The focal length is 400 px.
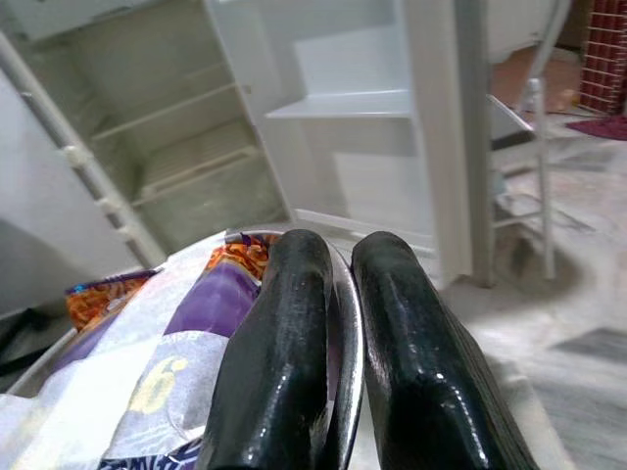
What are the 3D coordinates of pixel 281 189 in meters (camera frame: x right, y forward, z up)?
(-0.065, 0.834, 0.090)

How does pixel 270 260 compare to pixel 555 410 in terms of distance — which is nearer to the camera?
pixel 270 260

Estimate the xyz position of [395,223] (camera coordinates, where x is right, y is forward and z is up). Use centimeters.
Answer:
(16.0, 76.1, 1.6)

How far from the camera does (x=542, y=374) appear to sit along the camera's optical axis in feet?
2.763

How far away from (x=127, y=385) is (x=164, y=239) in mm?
998

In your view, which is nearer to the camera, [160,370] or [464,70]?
[160,370]

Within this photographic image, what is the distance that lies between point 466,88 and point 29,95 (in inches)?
29.89

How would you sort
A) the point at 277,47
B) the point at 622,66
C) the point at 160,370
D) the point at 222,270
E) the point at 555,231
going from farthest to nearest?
the point at 622,66, the point at 555,231, the point at 277,47, the point at 222,270, the point at 160,370

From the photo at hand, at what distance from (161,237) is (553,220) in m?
1.123

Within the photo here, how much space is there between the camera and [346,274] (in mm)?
93

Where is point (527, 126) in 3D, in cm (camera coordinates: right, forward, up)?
(47.4, 86.3, 23.3)

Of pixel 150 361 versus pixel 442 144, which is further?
pixel 442 144

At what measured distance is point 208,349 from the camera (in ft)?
0.358

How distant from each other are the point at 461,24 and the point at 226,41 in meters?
0.376

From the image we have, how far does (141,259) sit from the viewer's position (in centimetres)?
95.7

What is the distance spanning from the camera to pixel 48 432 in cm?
11.0

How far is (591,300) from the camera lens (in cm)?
93.6

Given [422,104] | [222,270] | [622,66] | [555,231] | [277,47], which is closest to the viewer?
[222,270]

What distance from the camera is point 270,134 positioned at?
76.5 cm

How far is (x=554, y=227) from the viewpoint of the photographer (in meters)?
1.148

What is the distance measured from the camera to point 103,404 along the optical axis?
0.350 feet

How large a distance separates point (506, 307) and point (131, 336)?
3.344ft

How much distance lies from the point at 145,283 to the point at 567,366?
0.958 m
